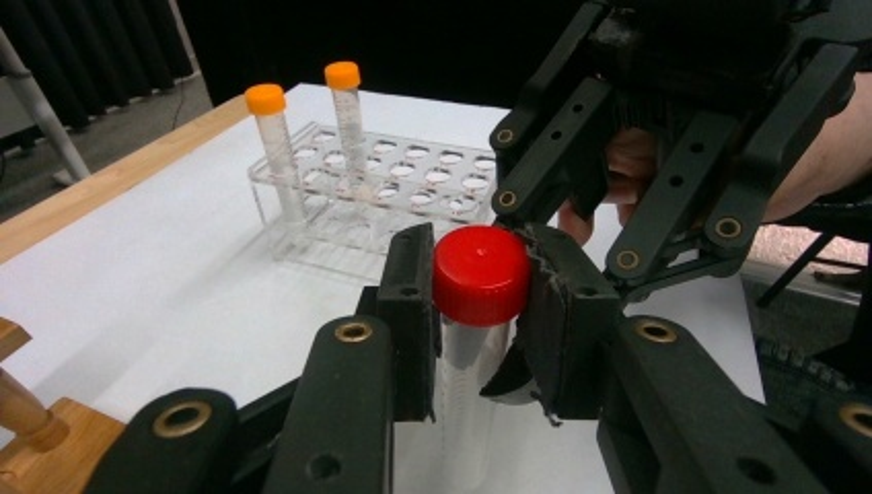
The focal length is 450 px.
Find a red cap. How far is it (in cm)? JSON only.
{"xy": [480, 256], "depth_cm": 8.6}
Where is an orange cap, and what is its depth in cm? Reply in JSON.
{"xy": [340, 73], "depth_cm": 27.9}
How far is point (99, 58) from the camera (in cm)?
189.4
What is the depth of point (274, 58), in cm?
135.9
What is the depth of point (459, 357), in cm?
9.5
